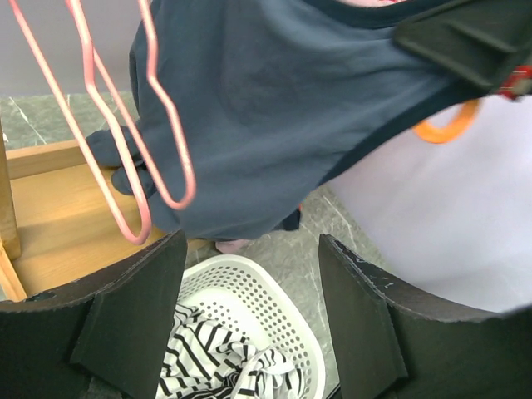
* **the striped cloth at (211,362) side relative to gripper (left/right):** left
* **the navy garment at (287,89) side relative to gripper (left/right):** right
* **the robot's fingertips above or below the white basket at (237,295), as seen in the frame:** above
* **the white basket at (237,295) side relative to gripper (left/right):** left
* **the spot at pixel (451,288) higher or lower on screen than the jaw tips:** lower
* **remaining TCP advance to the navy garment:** 18.5 cm
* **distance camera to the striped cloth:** 38.7 cm
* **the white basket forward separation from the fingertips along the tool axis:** 13.5 cm
